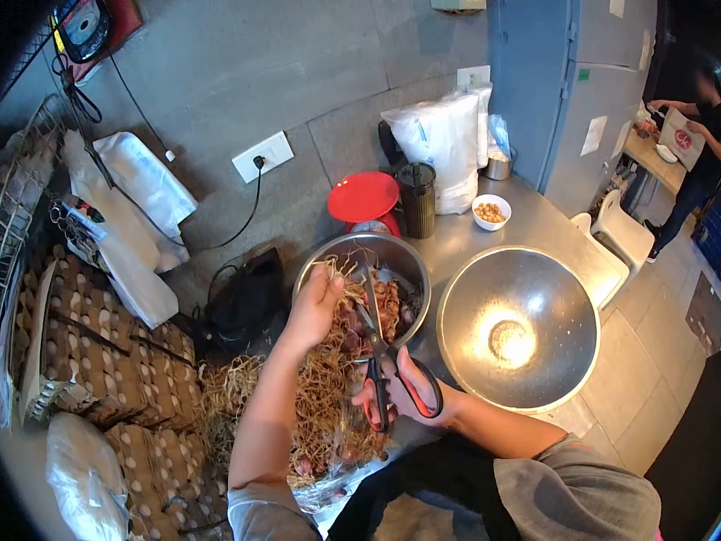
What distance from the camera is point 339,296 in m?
0.375

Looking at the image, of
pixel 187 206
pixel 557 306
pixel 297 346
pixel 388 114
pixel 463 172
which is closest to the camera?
pixel 297 346

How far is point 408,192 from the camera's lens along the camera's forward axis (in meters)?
0.622

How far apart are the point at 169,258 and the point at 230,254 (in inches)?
6.83

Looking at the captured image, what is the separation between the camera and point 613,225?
1064mm

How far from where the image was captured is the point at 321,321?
33.9 cm

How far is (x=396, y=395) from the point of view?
0.352 m

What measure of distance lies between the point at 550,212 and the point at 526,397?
590 mm

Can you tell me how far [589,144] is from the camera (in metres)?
0.611

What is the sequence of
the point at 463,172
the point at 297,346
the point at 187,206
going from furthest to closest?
1. the point at 463,172
2. the point at 187,206
3. the point at 297,346

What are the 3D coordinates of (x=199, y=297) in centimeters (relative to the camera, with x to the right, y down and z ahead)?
(-47.0, 7.3, 70.1)

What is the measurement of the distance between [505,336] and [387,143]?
53.9 centimetres

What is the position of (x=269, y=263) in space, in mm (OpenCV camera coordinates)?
(-232, -20, 676)

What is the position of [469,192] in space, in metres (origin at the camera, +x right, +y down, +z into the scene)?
(0.294, -0.214, 0.692)

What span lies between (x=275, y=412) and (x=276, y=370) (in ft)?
0.169

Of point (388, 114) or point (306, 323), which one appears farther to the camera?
point (388, 114)

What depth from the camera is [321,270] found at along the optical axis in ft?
1.208

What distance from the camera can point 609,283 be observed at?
1.789 feet

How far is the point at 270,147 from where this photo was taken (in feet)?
1.721

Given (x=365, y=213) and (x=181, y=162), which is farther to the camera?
(x=365, y=213)

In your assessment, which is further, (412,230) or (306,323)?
(412,230)

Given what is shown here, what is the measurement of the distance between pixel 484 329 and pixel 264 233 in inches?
23.43

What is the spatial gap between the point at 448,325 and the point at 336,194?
39.1 centimetres
